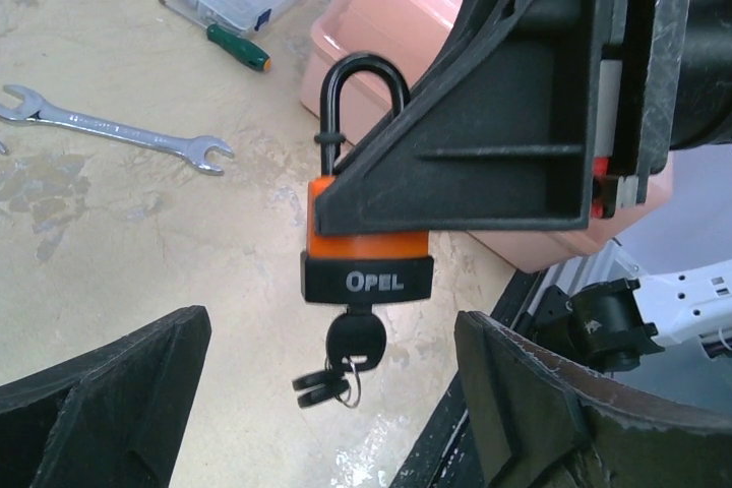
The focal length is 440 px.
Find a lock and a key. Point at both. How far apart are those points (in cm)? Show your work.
Lock: at (372, 268), depth ≈ 14.4 cm
Key: at (357, 338), depth ≈ 15.6 cm
Difference across the image ≈ 2.6 cm
Depth difference = 15.6 − 14.4 = 1.2 cm
Distance = √(difference across the image² + depth difference²) = √(2.6² + 1.2²) = 2.9 cm
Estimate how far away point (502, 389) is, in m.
0.102
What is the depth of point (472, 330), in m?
0.126
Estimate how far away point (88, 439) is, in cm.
8.1
